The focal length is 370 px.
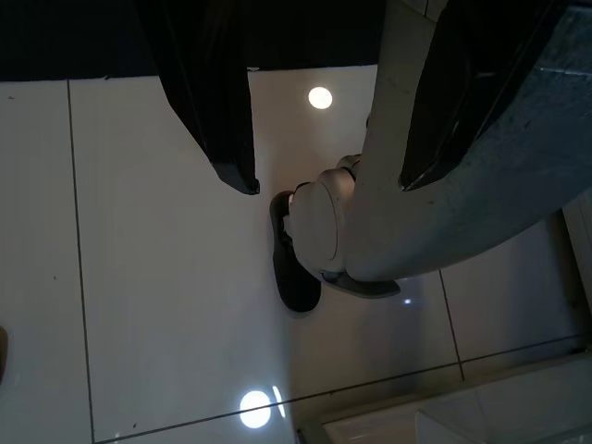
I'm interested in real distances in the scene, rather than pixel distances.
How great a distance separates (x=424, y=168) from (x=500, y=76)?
0.031 metres

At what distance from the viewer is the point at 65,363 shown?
0.532 metres

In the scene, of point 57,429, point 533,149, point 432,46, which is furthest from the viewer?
point 57,429

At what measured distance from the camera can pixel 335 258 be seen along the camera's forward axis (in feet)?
0.936

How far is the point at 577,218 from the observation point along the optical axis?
0.657 meters

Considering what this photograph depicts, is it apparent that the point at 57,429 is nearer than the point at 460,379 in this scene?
Yes

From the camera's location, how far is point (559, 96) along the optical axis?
3.77 inches

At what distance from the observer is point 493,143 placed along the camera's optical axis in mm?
113

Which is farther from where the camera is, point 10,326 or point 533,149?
point 10,326

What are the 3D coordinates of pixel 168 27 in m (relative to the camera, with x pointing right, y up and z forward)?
(-0.022, 0.035, 0.063)

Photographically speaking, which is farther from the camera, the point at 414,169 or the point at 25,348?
the point at 25,348

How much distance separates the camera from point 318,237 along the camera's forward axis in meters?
0.311

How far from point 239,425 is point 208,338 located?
0.140 metres

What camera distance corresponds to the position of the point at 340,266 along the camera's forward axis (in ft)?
0.922

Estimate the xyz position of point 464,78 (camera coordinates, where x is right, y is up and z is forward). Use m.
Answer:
(0.033, 0.030, 0.072)

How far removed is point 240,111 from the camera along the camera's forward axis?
8.5cm

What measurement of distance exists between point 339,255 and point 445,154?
19.6 cm

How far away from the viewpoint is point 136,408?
53.9cm

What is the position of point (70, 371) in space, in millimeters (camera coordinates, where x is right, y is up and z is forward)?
(-331, -210, 532)

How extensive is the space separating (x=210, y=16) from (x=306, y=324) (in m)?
0.563

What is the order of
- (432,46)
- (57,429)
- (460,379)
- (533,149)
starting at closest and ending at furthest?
1. (432,46)
2. (533,149)
3. (57,429)
4. (460,379)

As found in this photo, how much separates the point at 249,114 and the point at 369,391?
603 millimetres

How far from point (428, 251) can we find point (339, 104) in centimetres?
52.1
